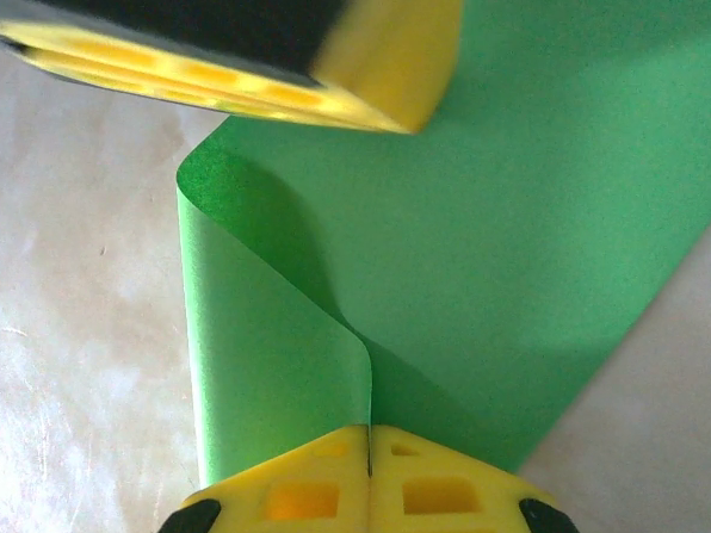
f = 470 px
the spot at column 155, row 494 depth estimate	11.4 cm
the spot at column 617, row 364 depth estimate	8.1 cm
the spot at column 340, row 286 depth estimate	10.2 cm
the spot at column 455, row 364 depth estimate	9.1 cm
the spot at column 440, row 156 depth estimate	9.7 cm
